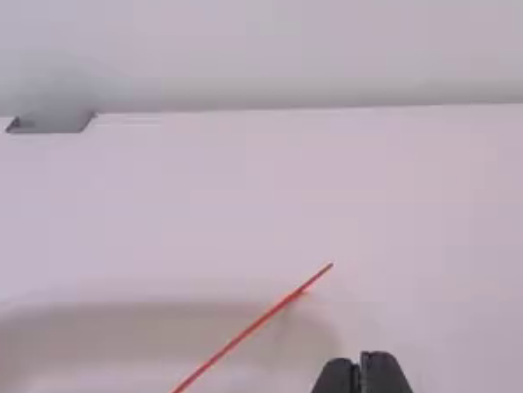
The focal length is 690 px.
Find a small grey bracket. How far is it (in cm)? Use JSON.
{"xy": [60, 120], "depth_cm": 57.3}
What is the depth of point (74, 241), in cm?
43.2
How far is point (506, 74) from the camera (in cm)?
59.2
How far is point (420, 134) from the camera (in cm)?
54.3
